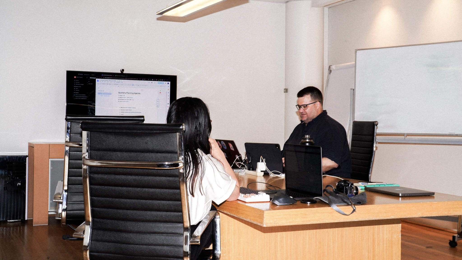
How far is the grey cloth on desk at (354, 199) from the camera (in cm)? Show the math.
Edges: (313, 198), (365, 193)
True span ≈ 23.9 cm
Span in the image = √((365 − 313)² + (198 − 193)²) = 52 px
Focal length ≈ 390 px
Distance from the camera = focal length × true span / span in the image = 390 × 23.9 / 52 = 179.2 cm
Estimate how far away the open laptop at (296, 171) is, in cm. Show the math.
Edges: (298, 144), (298, 200)
True span ≈ 28.5 cm
Span in the image = 200 − 144 = 56 px
Distance from the camera = focal length × true span / span in the image = 390 × 28.5 / 56 = 198.5 cm
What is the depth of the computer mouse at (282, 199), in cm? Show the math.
Edges: (270, 200), (296, 200)
True span ≈ 11.4 cm
Span in the image = 296 − 270 = 26 px
Distance from the camera = focal length × true span / span in the image = 390 × 11.4 / 26 = 171.0 cm
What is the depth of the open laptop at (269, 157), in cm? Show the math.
Edges: (246, 156), (281, 156)
True span ≈ 27.0 cm
Span in the image = 281 − 246 = 35 px
Distance from the camera = focal length × true span / span in the image = 390 × 27.0 / 35 = 300.9 cm
